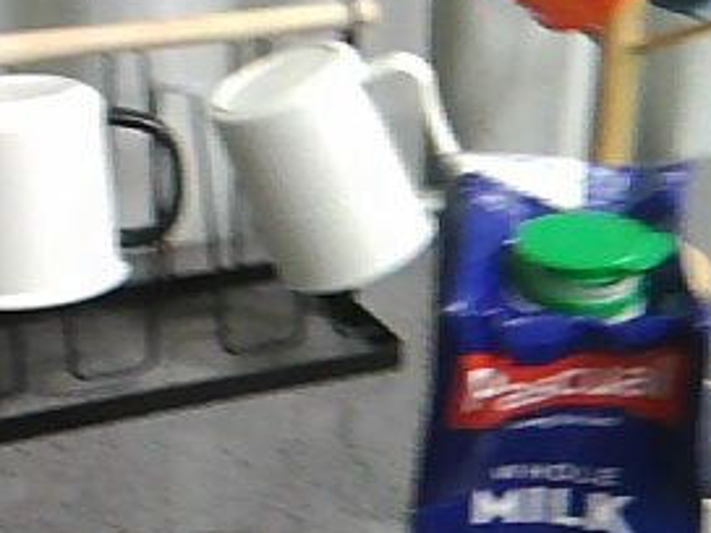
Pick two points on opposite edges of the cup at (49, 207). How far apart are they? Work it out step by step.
Physical size ≈ 10.6 cm
Opposite edges: (40, 73), (57, 305)
Size in pixels = √((57 - 40)² + (305 - 73)²) = 233 px
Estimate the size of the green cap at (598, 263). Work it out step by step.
Physical size ≈ 3.0 cm
Opposite edges: (512, 253), (650, 269)
Size in pixels = √((650 - 512)² + (269 - 253)²) = 139 px
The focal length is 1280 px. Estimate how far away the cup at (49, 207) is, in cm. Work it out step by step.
Distance = focal length × physical size / size in pixels = 1280 × 10.6 / 233 = 58.2 cm
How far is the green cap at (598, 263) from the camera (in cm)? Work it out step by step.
Distance = focal length × physical size / size in pixels = 1280 × 3.0 / 139 = 27.6 cm
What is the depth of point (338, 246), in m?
0.605
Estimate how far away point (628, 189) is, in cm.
32.8
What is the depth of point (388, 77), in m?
0.590
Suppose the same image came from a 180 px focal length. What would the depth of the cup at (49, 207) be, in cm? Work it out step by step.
Distance = focal length × physical size / size in pixels = 180 × 10.6 / 233 = 8.2 cm
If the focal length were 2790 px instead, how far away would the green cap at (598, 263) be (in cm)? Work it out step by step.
Distance = focal length × physical size / size in pixels = 2790 × 3.0 / 139 = 60.2 cm
